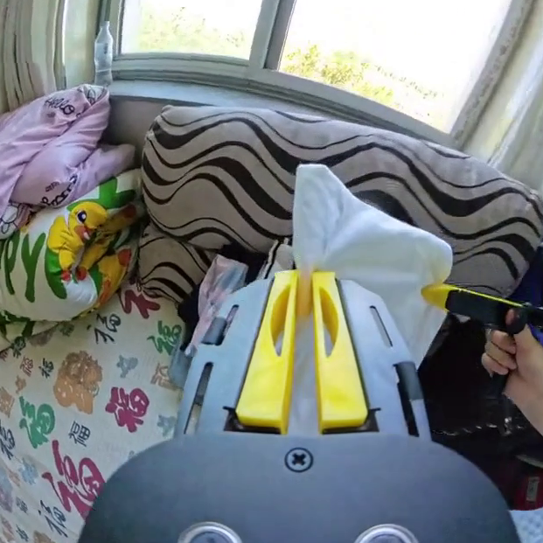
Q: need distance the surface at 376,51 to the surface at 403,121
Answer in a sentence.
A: The straight-line distance between the surface at 376,51 and the surface at 403,121 is 0.213 m.
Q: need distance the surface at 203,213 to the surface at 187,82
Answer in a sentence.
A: The straight-line distance between the surface at 203,213 and the surface at 187,82 is 0.435 m.
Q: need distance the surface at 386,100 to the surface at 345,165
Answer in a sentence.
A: The straight-line distance between the surface at 386,100 and the surface at 345,165 is 0.381 m.
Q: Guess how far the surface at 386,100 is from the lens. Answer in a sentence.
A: From where the picture was taken, the surface at 386,100 is about 0.529 m away.
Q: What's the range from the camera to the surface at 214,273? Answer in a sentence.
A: The image puts the surface at 214,273 at a depth of 0.483 m.
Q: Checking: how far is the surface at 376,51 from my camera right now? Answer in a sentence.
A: The image puts the surface at 376,51 at a depth of 0.445 m.
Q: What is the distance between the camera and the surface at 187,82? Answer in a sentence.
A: The surface at 187,82 lies at roughly 0.563 m from the camera.
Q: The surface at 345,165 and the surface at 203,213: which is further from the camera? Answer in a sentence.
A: Between the surface at 345,165 and the surface at 203,213, the object deeper in the scene is the surface at 203,213.
